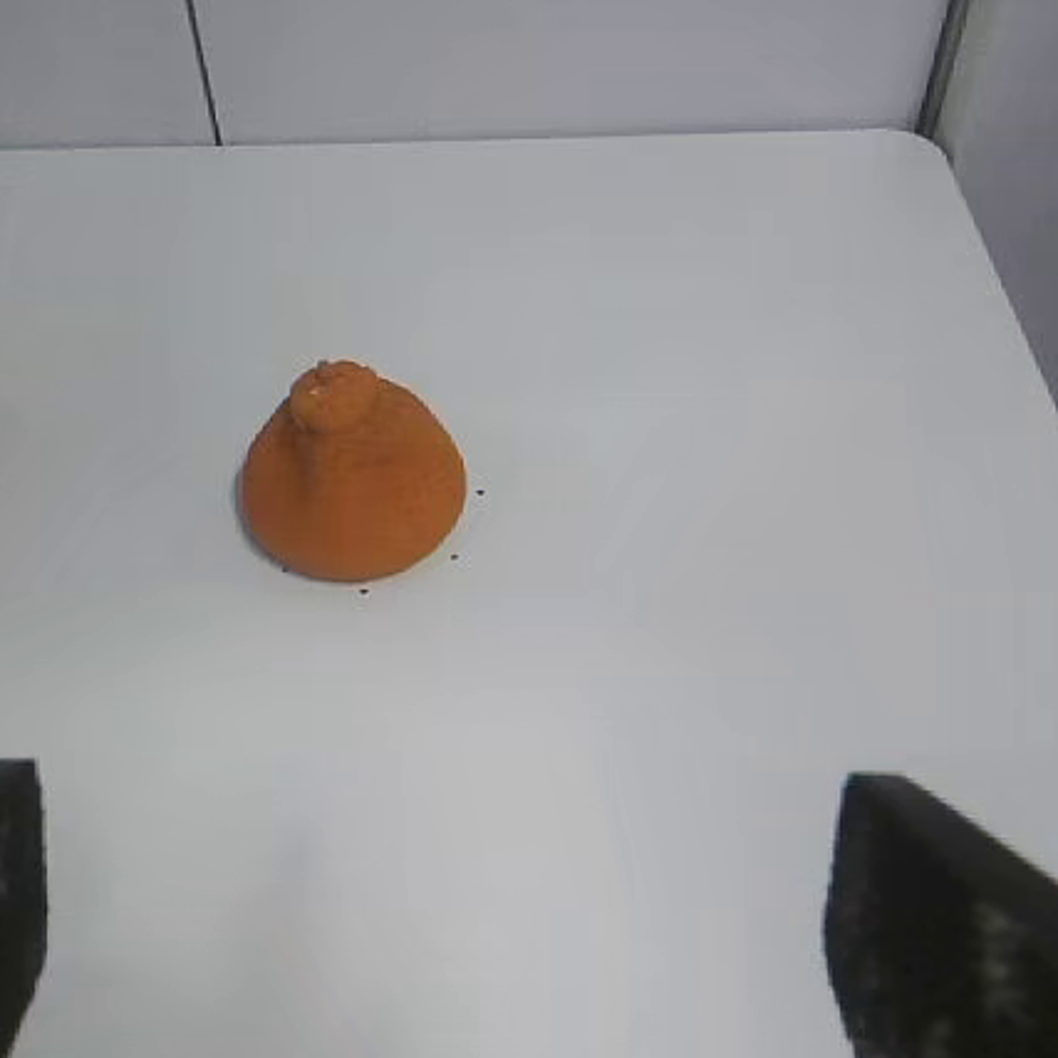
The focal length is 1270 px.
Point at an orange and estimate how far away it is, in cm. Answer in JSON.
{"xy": [353, 476], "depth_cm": 54.3}
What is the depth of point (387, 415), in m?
0.551
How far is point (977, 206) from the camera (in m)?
0.799
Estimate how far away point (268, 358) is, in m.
0.674
